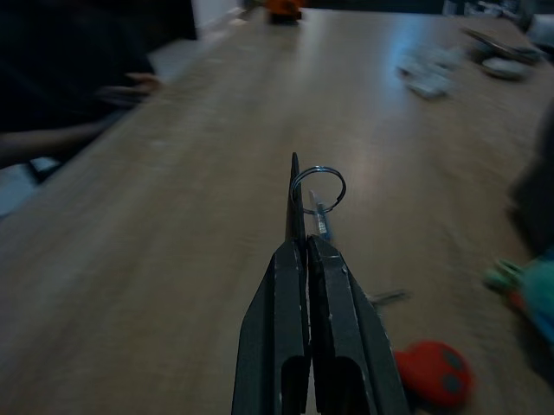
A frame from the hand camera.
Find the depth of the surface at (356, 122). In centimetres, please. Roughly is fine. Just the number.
48
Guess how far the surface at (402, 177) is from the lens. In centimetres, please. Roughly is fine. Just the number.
39
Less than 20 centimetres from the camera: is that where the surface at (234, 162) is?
Nope.
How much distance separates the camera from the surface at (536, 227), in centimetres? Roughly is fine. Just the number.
29
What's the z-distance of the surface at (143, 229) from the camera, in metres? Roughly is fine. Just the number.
0.34
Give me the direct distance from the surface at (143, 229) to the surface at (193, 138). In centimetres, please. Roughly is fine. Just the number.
16
